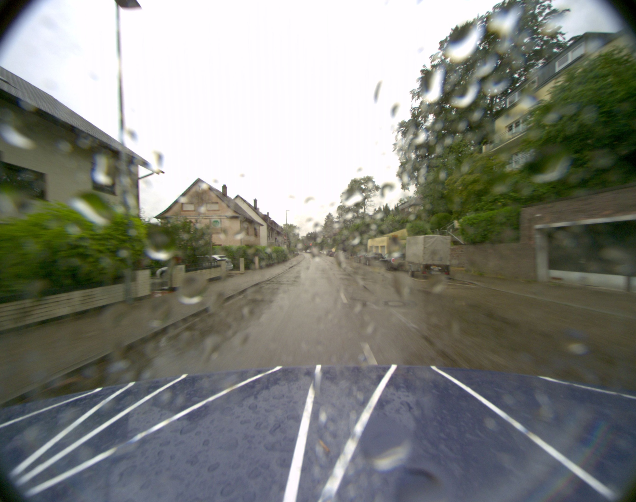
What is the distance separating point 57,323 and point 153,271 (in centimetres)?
379

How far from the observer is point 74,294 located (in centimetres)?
530

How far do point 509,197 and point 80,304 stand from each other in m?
19.7

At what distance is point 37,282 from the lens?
17.3ft

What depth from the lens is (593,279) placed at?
7940 millimetres

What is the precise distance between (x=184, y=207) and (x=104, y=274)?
27384mm

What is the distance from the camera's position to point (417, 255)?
40.7 feet

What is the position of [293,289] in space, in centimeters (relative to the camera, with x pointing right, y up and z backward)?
(-113, -159, -977)

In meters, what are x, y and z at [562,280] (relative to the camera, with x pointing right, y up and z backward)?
(9.78, -1.07, -8.99)

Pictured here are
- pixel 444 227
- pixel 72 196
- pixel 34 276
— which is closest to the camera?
pixel 34 276

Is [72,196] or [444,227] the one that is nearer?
[72,196]

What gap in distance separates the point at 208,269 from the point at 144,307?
15.6ft

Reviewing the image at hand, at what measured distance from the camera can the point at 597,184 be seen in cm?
1273

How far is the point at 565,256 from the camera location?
29.1 ft

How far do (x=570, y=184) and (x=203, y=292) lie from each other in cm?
2090

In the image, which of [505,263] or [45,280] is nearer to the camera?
[45,280]

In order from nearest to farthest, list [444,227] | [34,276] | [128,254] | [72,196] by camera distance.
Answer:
[34,276] → [128,254] → [72,196] → [444,227]

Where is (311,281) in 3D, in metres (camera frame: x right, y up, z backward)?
(-0.41, -1.55, -12.42)

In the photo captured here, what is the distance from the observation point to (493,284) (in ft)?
34.8

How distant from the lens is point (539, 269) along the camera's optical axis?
9.59m

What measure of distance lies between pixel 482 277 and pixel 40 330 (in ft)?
55.6

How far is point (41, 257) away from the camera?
5058 millimetres

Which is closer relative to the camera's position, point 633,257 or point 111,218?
point 111,218
